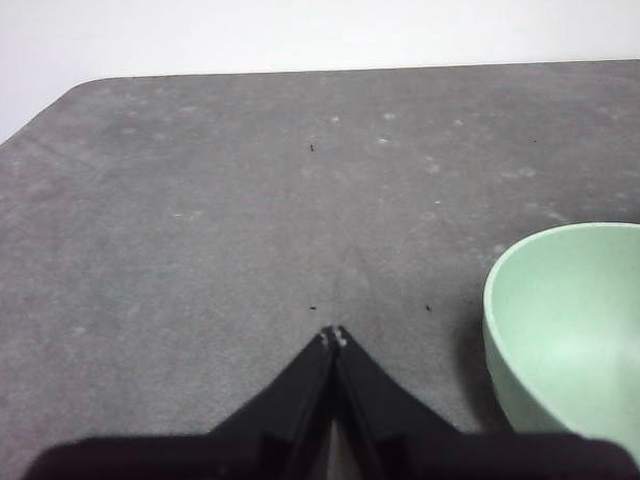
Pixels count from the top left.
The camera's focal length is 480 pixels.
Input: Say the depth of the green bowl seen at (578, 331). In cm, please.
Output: 25.2 centimeters
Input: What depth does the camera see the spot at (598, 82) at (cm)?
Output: 65.0 centimeters
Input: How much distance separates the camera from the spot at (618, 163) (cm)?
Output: 45.5 centimeters
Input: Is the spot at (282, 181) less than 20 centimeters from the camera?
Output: no
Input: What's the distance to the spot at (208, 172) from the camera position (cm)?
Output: 47.7 centimeters
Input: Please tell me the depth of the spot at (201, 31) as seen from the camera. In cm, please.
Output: 71.5 centimeters
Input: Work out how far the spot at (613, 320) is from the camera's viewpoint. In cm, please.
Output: 25.0 centimeters
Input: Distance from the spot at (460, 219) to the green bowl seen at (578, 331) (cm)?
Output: 15.2 centimeters
